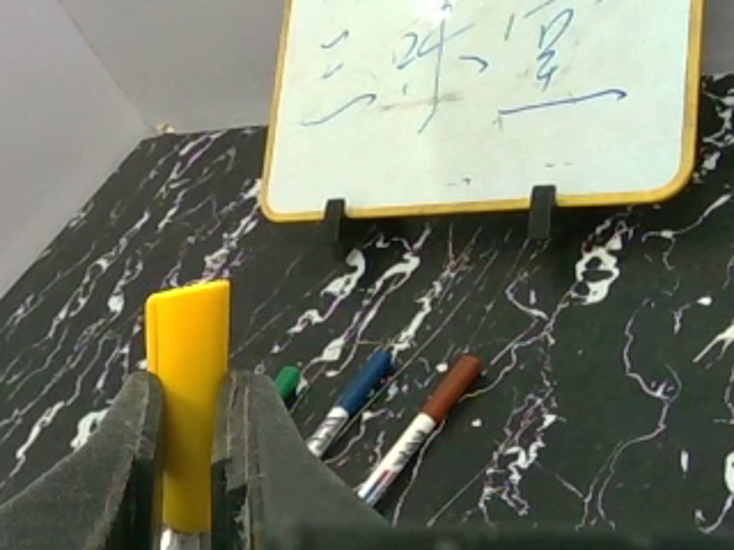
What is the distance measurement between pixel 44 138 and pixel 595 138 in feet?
1.918

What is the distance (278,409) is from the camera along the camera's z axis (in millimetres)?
122

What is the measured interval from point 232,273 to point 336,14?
0.667 ft

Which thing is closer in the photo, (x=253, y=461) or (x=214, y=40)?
(x=253, y=461)

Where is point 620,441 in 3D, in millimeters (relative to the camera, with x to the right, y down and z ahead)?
(113, 75, 424)

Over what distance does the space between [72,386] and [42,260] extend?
231 mm

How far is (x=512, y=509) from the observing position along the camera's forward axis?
0.420m

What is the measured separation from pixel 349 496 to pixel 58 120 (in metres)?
0.886

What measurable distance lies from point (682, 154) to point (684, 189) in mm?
43

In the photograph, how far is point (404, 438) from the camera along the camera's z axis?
1.526 feet

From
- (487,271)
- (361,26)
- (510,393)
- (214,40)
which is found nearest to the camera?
(510,393)

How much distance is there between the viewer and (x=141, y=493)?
0.297 feet

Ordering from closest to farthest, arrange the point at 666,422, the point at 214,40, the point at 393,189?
the point at 666,422, the point at 393,189, the point at 214,40

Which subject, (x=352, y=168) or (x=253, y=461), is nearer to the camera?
(x=253, y=461)

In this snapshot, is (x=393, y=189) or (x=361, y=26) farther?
(x=361, y=26)

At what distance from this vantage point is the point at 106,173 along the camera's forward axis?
0.938 m

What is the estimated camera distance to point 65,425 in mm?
622

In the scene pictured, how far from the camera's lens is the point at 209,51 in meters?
0.842

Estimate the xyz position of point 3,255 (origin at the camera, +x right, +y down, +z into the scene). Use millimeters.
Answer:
(-358, -19, 854)

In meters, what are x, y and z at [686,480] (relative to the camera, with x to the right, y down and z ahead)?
(0.133, 0.086, 0.396)

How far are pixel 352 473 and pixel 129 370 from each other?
23.4 cm

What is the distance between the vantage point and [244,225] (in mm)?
719

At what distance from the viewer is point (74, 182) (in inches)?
35.99
